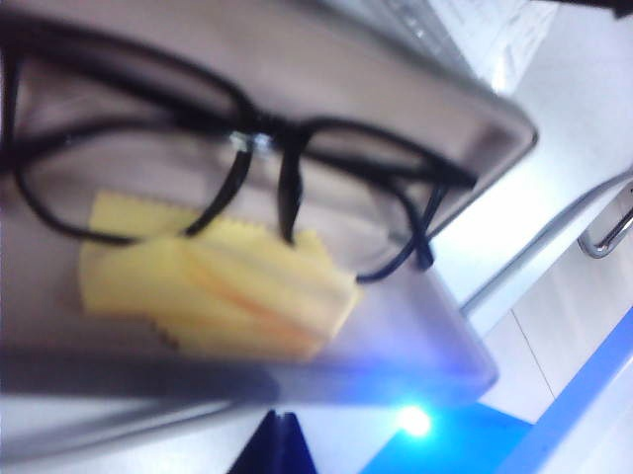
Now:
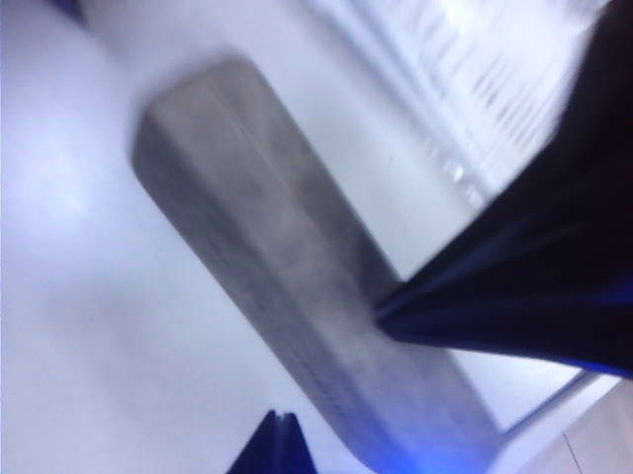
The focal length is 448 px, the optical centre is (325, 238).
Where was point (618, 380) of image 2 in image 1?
[579, 231]
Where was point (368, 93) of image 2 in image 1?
out of view
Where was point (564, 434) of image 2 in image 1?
[526, 292]
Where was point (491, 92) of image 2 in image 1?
out of view
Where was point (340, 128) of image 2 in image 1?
out of view
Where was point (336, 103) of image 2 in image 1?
out of view
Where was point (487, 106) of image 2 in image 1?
out of view
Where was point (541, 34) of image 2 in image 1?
out of view
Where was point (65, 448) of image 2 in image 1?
out of view
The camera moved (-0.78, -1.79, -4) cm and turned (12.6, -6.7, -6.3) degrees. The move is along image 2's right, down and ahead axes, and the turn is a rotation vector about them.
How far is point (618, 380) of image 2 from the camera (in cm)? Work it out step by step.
Same point in image 1: (579, 231)
Lens distortion: small
Corrected for the turn = (579, 231) rotated by (-12.6, 6.7, 6.3) degrees = (656, 369)
Parallax in x = 656 - 618 = 38 px
Pixels from centre = 656 - 325 = 331 px
Depth = (focal length * move right - pixels from centre * move ahead) / parallax = (448 * (-0.78) - 331 * (-4)) / 38 = (-349.44 - (-1324)) / 38 = 974.56 / 38 = 25.6 cm
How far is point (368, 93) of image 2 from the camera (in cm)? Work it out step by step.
Same point in image 1: out of view, so can't triangulate
Depth by eye ≈ 20.3 cm
